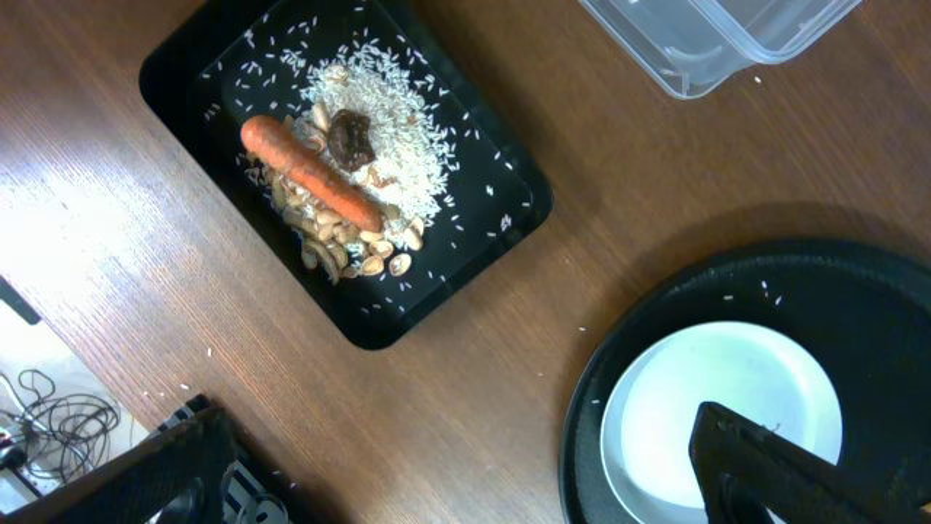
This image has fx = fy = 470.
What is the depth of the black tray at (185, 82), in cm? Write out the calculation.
Real span ≈ 19.2 cm
Edge pixels: (248, 220), (443, 54)
Span in pixels = √((443 − 248)² + (220 − 54)²) = 256 px
Distance from the camera = focal length × real span / span in pixels = 470 × 19.2 / 256 = 35.2 cm
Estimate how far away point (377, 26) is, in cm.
36.0
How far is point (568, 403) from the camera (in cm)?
39.0
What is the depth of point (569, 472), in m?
0.388
